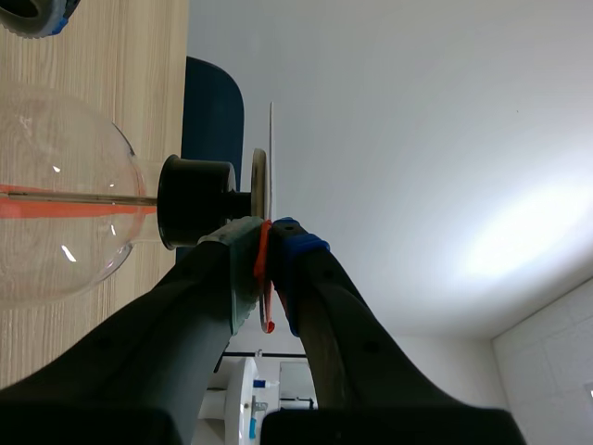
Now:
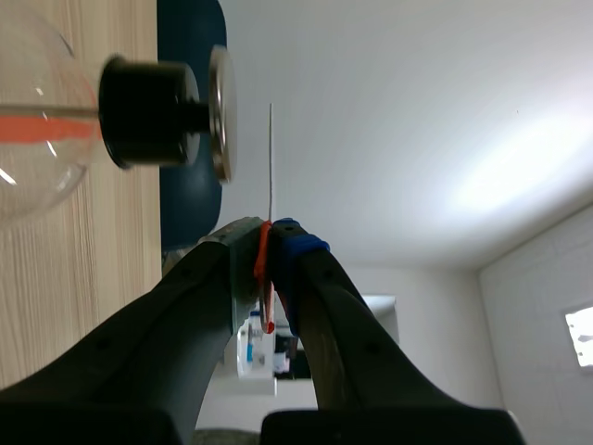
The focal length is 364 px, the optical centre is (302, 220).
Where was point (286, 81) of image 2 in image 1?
[296, 152]
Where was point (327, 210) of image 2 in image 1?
hidden
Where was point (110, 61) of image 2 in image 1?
[168, 160]
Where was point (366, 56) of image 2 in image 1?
[371, 130]
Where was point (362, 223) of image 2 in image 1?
[370, 289]
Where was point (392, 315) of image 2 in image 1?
hidden
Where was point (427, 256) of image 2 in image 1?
[438, 323]
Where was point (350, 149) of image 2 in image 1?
[357, 216]
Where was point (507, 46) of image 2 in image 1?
[503, 122]
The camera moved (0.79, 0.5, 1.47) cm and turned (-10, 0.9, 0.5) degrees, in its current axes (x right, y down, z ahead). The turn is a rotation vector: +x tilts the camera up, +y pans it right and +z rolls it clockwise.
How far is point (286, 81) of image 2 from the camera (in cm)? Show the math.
Match in image 1: (296, 152)
Lens distortion: small
Without the rotation = (296, 152) rotated by (10, -0.9, -0.5) degrees = (289, 83)
Shift in x = 289 − 286 = 3 px, too small to triangulate
Depth by eye ≈ 114.7 cm
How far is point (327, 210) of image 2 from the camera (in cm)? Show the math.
Match in image 1: hidden, so can't triangulate
Depth by eye ≈ 190.9 cm
